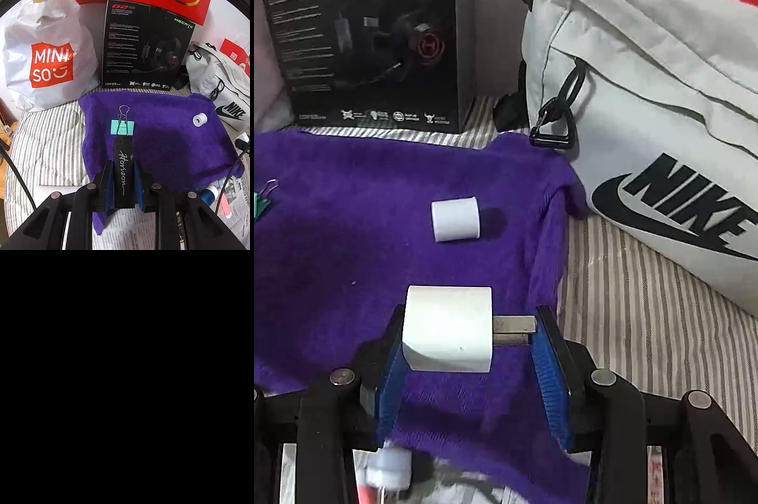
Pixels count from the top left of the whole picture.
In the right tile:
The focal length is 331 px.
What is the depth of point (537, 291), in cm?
19.2
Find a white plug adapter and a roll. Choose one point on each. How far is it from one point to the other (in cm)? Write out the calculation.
White plug adapter: pixel (449, 329), depth ≈ 9.9 cm
Roll: pixel (456, 219), depth ≈ 22.5 cm
Difference across the image ≈ 3.8 cm
Depth difference = 22.5 − 9.9 = 12.6 cm
Total distance = √(difference across the image² + depth difference²) = √(3.8² + 12.6²) = 13.2 cm
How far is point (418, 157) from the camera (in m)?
0.266
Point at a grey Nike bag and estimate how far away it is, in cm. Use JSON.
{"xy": [709, 133], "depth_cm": 16.0}
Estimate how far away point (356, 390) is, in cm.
7.0
